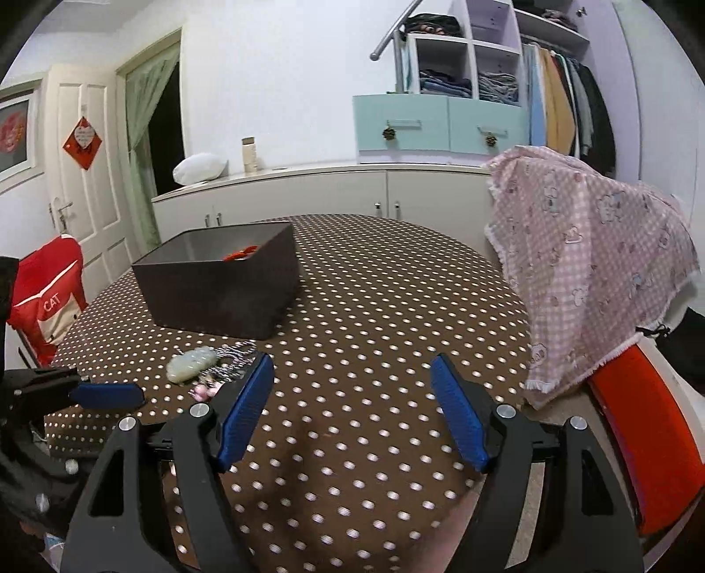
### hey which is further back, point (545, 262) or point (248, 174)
point (248, 174)

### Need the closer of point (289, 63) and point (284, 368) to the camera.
point (284, 368)

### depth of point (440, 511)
8.6 cm

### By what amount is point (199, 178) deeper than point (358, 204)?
25.8 cm

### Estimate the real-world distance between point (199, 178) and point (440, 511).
162.5 cm

